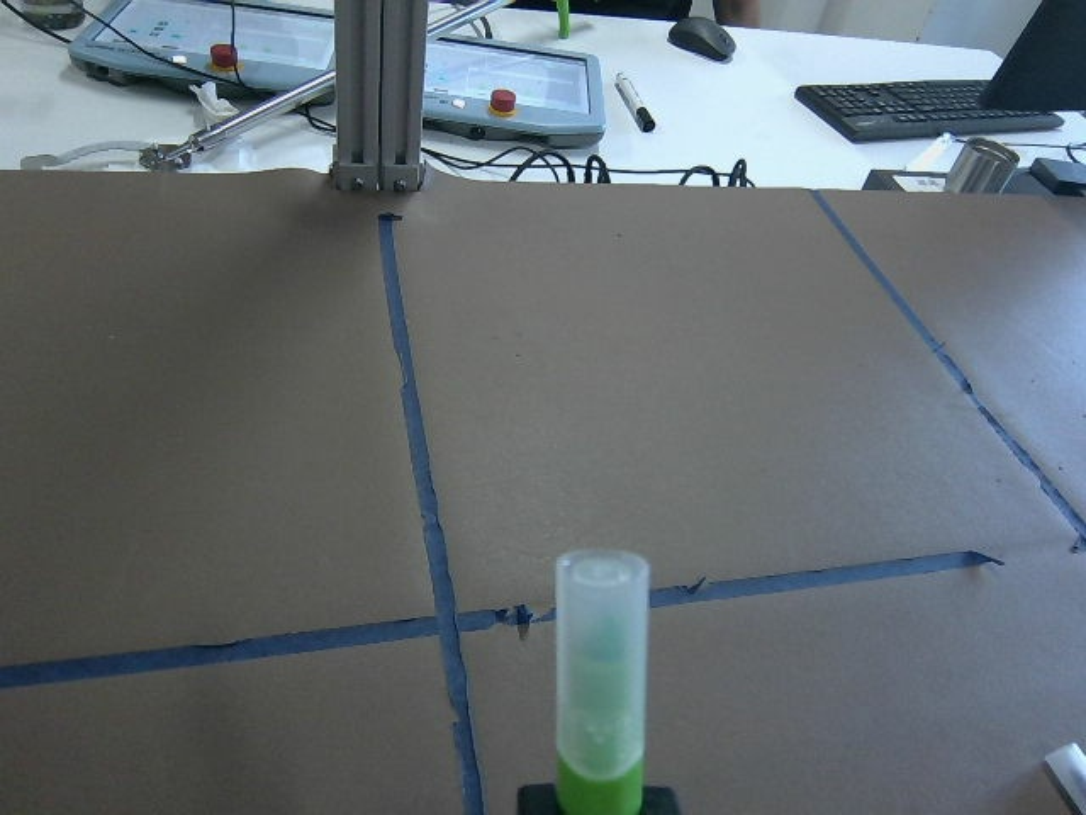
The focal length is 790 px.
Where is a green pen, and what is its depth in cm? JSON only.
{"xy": [601, 586], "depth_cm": 17.6}
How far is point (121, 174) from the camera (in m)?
0.58
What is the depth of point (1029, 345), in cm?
61.7
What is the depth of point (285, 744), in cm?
32.5
